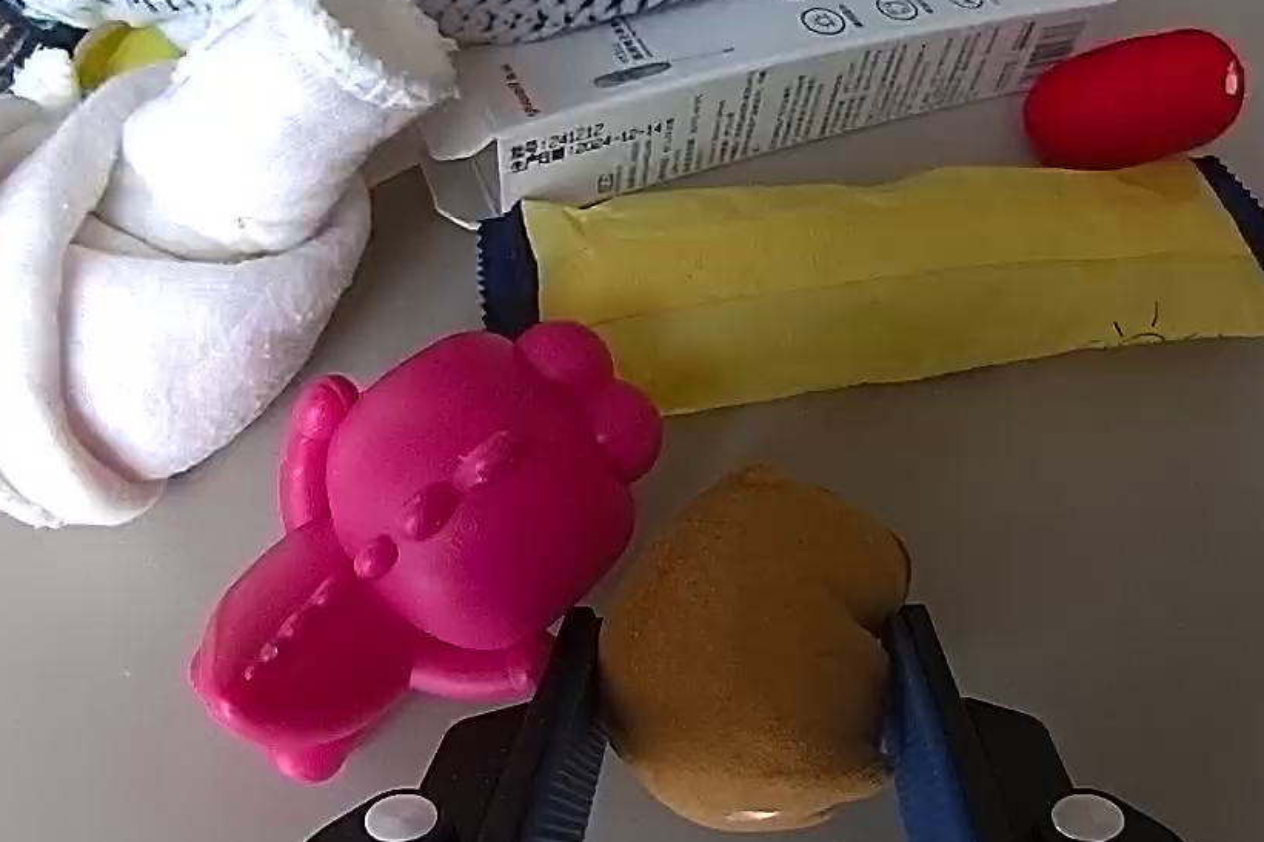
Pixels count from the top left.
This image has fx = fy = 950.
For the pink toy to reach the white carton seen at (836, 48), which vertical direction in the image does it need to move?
Up.

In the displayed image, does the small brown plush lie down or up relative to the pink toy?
Down.

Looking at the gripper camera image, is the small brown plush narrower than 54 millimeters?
Yes.

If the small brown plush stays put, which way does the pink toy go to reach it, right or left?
Right.

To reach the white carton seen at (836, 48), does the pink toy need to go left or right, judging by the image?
Right.

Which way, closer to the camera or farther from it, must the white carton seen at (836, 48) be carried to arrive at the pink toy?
Closer.

